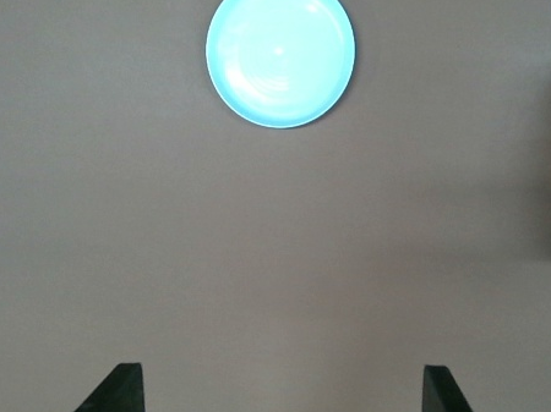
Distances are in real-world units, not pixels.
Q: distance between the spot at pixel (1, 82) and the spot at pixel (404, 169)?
55.0 cm.
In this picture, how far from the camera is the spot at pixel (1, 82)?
66.4 cm.
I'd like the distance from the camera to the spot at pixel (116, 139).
65.7 cm.
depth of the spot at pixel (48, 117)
66.4 cm.
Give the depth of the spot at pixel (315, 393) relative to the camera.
68.3 cm.
